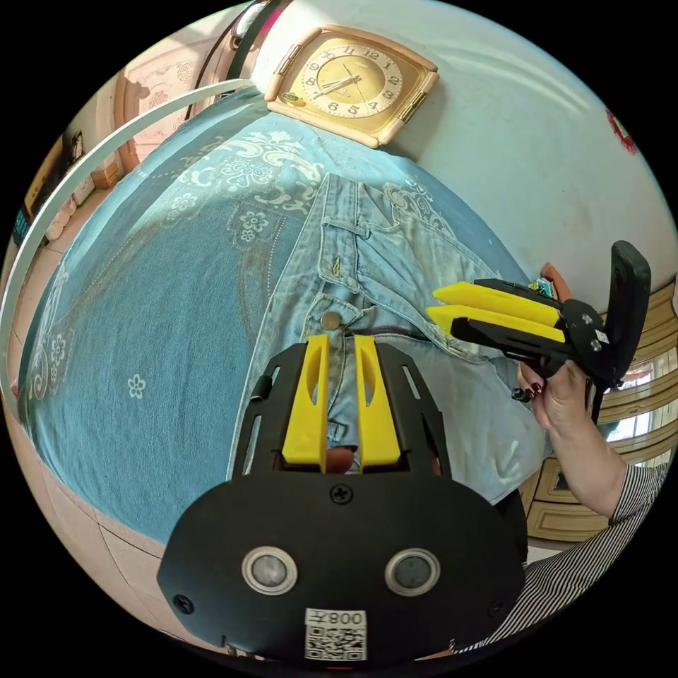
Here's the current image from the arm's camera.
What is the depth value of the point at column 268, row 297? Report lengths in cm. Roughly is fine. Roughly 29 centimetres from the viewpoint.
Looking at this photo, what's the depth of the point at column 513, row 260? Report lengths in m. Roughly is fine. Close to 0.94 metres.
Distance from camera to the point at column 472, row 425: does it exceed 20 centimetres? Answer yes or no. Yes.
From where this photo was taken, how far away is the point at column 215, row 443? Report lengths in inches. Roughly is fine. It's about 8 inches away.
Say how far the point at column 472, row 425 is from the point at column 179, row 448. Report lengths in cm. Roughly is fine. roughly 59 centimetres
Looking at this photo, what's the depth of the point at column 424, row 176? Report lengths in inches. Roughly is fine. I'd say 26 inches.
